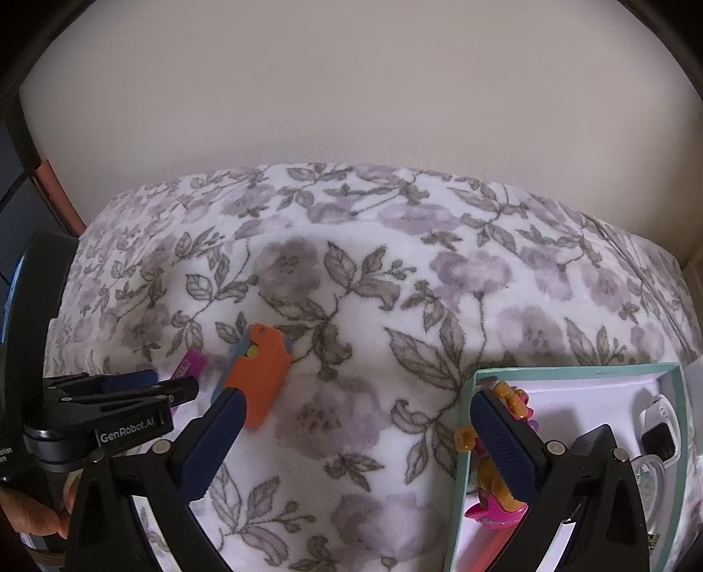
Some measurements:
The spot at pixel (416, 508): less than 6cm from camera? Return a boolean. -> false
Depth estimate for the spot at pixel (461, 444), please. (Unit: cm) -> 11.4
How far apart are the spot at pixel (212, 237) and the spot at pixel (525, 270) in real space, point to point (cm)? -> 32.6
Depth reading at the spot at pixel (525, 270) (cm)? -> 20.3
how far the spot at pixel (318, 435) from the spot at pixel (348, 297)
(Unit: cm) -> 10.3
I'd like the distance from the camera to the spot at pixel (318, 435). (Unit: cm) -> 15.4
Is the distance from the camera to the spot at pixel (348, 297) greater than the distance to the spot at pixel (212, 237)? Return a boolean. -> false
